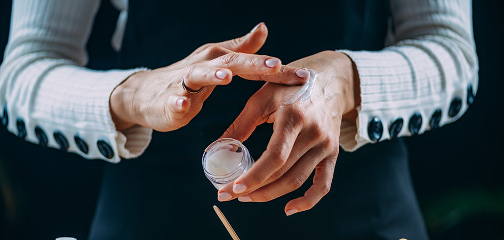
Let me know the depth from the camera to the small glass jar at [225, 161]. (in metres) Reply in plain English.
The range from the camera to the small glass jar at [225, 161] is 0.386 m.
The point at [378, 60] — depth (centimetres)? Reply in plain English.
The range from the camera to the point at [378, 60] is 46.0 cm.
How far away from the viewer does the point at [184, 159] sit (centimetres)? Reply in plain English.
The point at [184, 159] lies at roughly 54.2 cm from the camera.
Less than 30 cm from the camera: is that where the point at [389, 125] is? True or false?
false
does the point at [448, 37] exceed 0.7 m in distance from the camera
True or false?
false
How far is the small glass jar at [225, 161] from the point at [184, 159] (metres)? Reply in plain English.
The point at [184, 159] lies at a distance from the small glass jar at [225, 161] of about 0.165 m.
